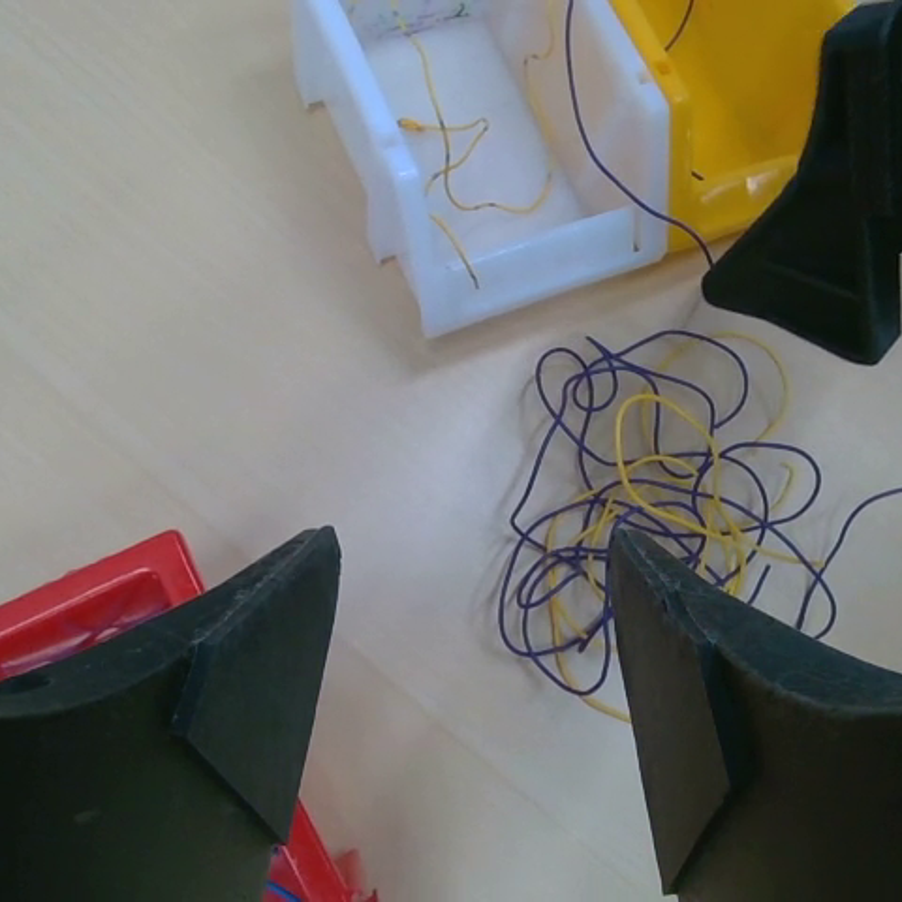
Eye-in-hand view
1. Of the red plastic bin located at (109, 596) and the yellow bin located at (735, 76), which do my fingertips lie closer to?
The red plastic bin
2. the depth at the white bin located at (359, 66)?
27.2cm
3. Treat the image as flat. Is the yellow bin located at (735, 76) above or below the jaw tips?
Above
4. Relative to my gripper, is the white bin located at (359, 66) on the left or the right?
Left
